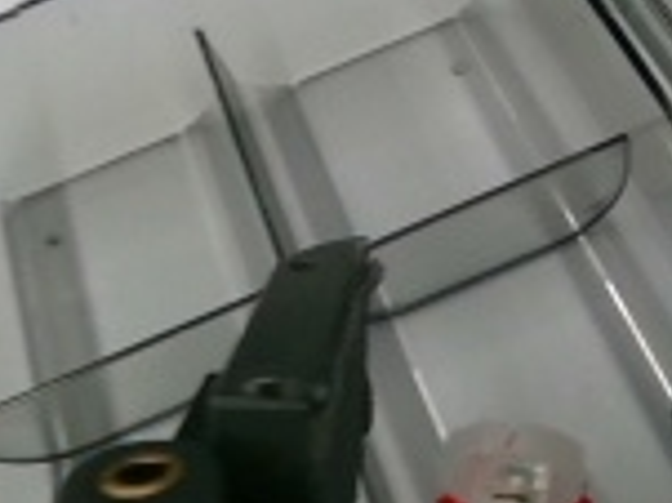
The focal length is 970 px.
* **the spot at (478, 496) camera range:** 0.147 m.
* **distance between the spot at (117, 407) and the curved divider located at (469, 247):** 0.066 m.
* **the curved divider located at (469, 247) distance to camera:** 0.166 m.
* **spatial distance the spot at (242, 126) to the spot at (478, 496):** 0.081 m.
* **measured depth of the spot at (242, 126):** 0.183 m.
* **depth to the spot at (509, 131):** 0.190 m.
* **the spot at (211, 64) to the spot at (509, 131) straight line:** 0.059 m.
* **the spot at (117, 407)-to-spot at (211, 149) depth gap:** 0.034 m.
